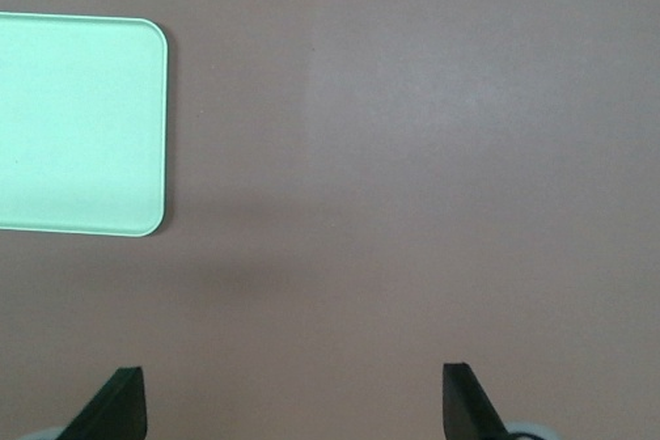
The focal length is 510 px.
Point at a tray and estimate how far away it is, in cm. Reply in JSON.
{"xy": [34, 113], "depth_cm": 62.6}
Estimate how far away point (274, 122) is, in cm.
62.4
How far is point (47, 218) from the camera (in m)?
0.641
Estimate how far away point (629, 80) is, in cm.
60.8
